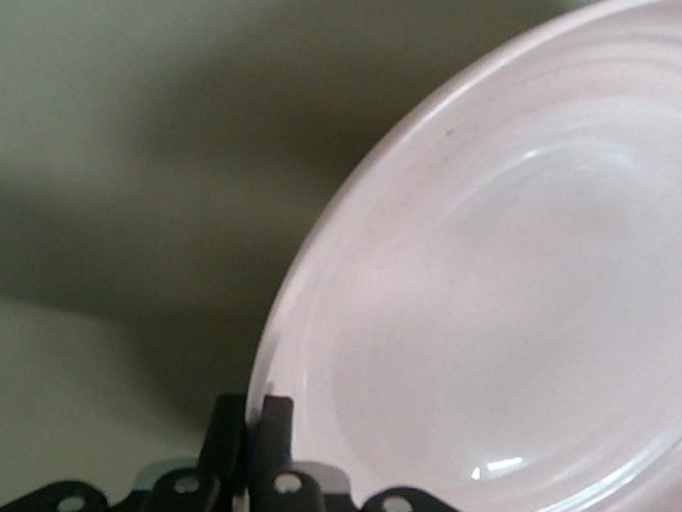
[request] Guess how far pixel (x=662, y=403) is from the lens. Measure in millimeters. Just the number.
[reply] 231
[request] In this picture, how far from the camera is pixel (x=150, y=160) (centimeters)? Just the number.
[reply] 19.6
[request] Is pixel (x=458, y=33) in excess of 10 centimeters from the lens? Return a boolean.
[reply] True
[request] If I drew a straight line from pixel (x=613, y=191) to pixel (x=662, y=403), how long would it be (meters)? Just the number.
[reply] 0.083
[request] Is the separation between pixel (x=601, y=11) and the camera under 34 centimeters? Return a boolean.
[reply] True
